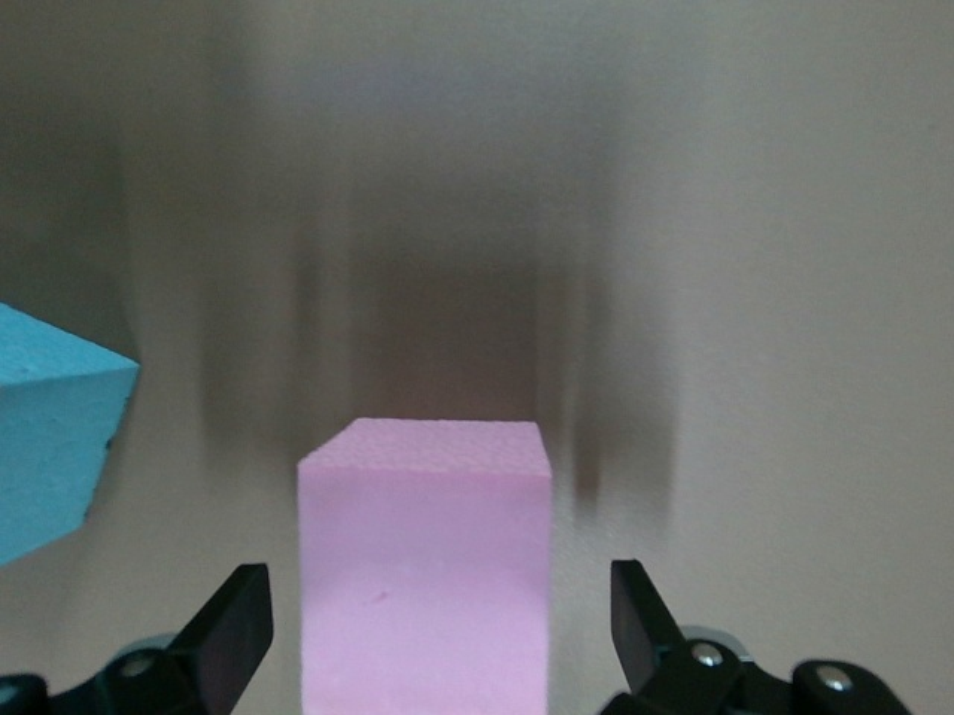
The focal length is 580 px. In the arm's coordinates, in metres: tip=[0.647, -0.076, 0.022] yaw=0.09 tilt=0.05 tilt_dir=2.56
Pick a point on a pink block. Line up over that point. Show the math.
Pink block: pixel (425, 514)
Going straight down, the gripper lands at: (442, 569)
Gap right in the image ≈ -0.001 m
Gap up in the image ≈ 0.027 m
Image right, in the arm's axes = (cos(yaw), sin(yaw)) = (cos(0.09), sin(0.09)) = (0.996, 0.090)
Image up, in the arm's axes = (-sin(yaw), cos(yaw)) = (-0.090, 0.996)
Move = gap right × image right + gap up × image up = -0.001 × (0.996, 0.090) + 0.027 × (-0.090, 0.996) = (-0.003, 0.027) m
Goal = tip + move = (0.647, -0.076) + (-0.003, 0.027) = (0.644, -0.049) m
Distance to move = √((-0.003)² + 0.027²) = 0.027 m
Lined up to begin with (within 0.02 m)? 0.027 ≥ 0.02, so no
